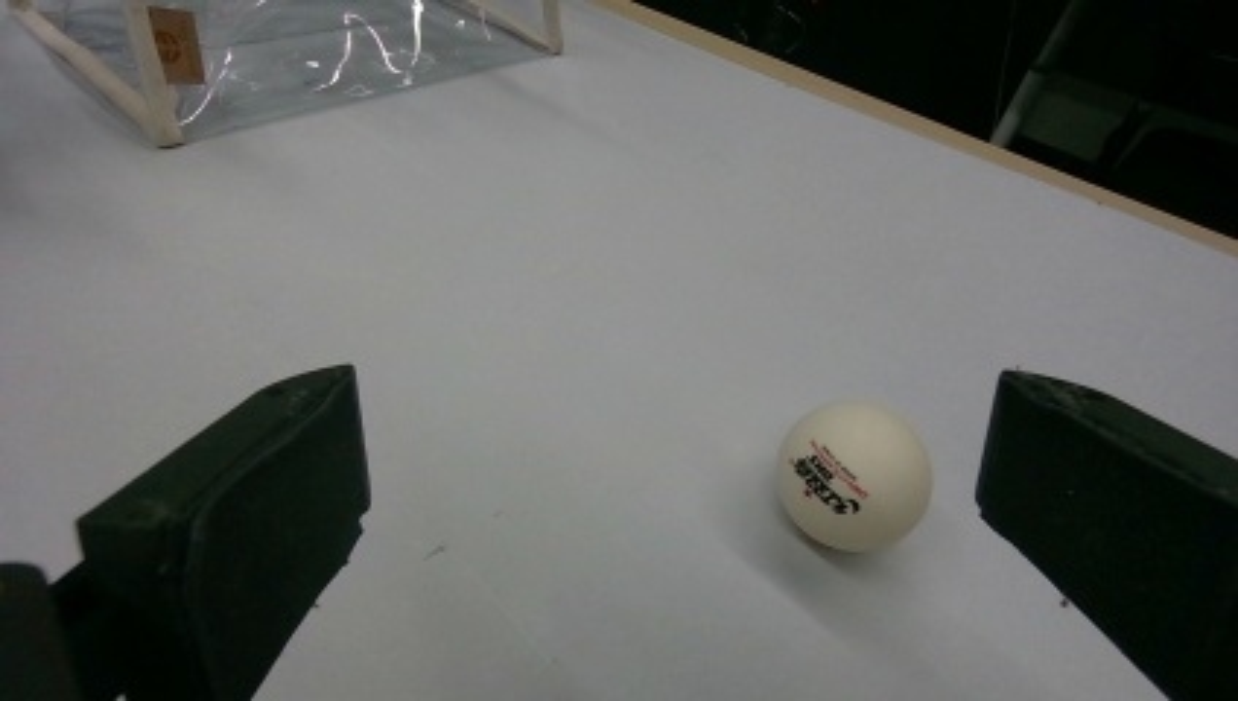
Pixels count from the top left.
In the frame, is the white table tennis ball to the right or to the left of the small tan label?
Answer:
right
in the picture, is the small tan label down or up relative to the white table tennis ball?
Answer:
up
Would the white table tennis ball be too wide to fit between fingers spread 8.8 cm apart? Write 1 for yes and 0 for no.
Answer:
0
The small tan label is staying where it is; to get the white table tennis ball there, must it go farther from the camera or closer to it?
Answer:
farther
